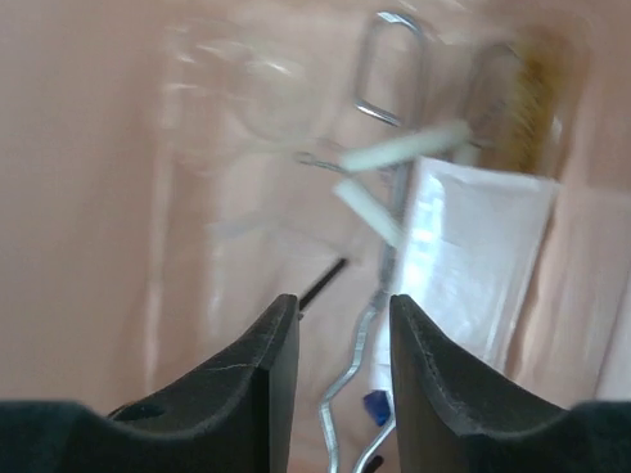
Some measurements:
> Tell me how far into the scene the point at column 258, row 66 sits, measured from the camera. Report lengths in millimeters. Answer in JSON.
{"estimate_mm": 280}
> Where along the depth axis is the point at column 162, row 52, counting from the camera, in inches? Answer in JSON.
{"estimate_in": 10}
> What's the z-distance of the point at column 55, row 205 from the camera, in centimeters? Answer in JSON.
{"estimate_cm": 22}
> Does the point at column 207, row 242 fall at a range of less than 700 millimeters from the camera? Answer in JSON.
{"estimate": true}
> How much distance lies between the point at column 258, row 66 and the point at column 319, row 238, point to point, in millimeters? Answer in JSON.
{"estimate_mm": 91}
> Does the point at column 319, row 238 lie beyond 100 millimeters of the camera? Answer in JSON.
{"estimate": true}
